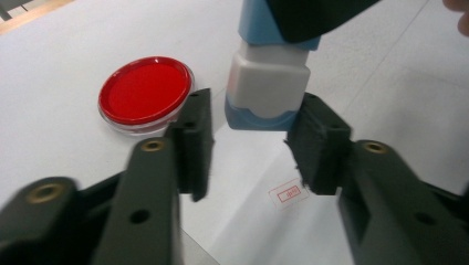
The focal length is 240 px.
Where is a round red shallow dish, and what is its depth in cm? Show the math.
Position in the image: (145, 91)
Edge pixels: (99, 106), (191, 77)
Apparent size = sqrt((191 - 99)**2 + (106 - 77)**2) = 96 px
Physical size ~ 7.5 cm
Distance = focal length * physical size / apparent size = 240 * 7.5 / 96 = 18.8 cm
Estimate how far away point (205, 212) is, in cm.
14.5
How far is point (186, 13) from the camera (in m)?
0.288
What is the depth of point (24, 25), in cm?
30.8
